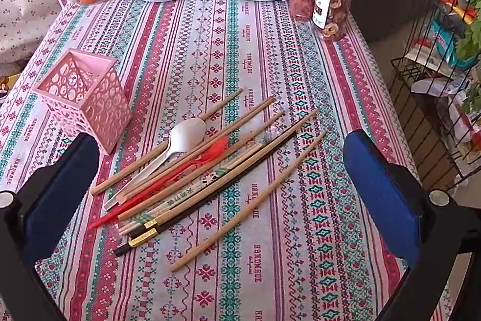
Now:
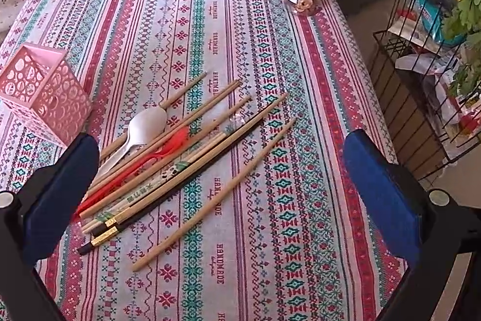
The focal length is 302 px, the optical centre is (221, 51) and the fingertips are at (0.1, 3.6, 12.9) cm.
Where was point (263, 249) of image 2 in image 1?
[298, 249]
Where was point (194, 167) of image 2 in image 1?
[233, 174]
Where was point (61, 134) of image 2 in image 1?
[103, 138]
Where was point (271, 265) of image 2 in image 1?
[306, 264]
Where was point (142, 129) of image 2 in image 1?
[182, 138]
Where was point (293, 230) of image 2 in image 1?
[326, 230]
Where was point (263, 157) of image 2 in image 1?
[297, 165]
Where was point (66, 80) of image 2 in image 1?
[113, 86]
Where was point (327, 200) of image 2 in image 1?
[355, 204]
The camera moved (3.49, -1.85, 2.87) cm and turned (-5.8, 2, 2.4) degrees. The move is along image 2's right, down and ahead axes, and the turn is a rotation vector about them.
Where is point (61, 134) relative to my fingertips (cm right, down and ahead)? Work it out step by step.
Same point in image 1: (103, 138)
Lens distortion: too large to triangulate
Depth by eye ≈ 29.6 cm
Right of the camera ≈ -17.9 cm
Down from the camera ≈ 9.3 cm
From the fingertips = (right, down, depth) - fingertips = (-17.9, 9.3, 29.6) - (0.1, 3.6, 12.9) = (-18.0, 5.7, 16.7) cm
Is that point where the fingertips would close? no
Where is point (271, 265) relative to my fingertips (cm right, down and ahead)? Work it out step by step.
Same point in image 1: (306, 264)
Lens distortion: noticeable, but triangulation still works here
With the camera's turn undone = (306, 264) rotated by (5.8, -2, -2.4) degrees = (297, 216)
Shift in y = 216 - 265 = -49 px
Pixels from centre = 216 - 51 = 165 px
Depth = (focal length * move down - pixels from centre * move ahead) / shift = (302 * (-1.85) - 165 * 2.87) / (-49) = (-558.7 - 473.55) / (-49) = -1032.25 / (-49) = 21.1 cm
Right of the camera ≈ 4.3 cm
Down from the camera ≈ 18.6 cm
From the fingertips = (right, down, depth) - fingertips = (4.3, 18.6, 21.1) - (0.1, 3.6, 12.9) = (4.2, 15.0, 8.2) cm
Is that point where the fingertips would close? no
